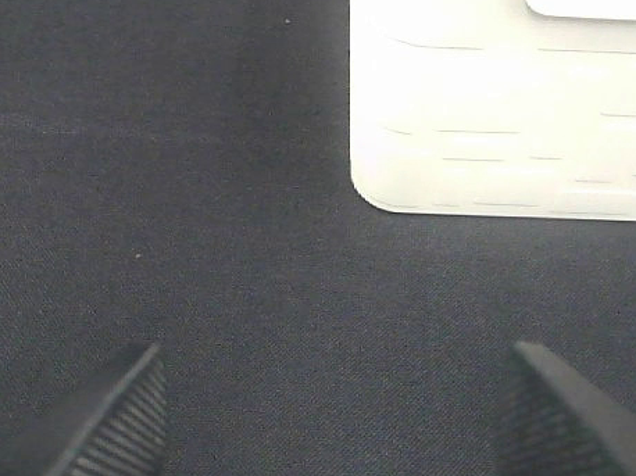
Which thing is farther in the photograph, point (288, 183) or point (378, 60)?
point (288, 183)

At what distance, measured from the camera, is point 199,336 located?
33.5 cm

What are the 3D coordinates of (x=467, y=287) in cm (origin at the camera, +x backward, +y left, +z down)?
(-34.9, -7.5, 2.5)

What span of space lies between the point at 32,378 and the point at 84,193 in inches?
4.23

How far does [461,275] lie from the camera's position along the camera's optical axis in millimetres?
353

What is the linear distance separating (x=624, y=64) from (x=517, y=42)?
46 mm

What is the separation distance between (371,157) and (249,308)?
0.314 ft

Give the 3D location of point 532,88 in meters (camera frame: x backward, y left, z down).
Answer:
(-0.286, -0.089, -0.062)

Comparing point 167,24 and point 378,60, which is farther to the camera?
point 167,24

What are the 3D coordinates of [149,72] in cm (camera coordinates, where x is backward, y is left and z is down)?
(-44.1, 10.7, -10.5)

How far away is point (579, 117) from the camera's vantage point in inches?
11.84

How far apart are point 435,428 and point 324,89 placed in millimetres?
221

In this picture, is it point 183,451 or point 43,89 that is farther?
point 43,89

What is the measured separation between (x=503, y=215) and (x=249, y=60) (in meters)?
0.193

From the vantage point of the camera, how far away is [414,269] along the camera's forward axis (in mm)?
355

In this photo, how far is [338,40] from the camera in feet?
1.506

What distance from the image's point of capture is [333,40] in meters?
0.459

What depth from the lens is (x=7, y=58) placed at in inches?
17.64

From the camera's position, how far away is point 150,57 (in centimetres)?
44.9

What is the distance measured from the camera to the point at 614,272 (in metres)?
0.355

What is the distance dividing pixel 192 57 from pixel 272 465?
26.8cm
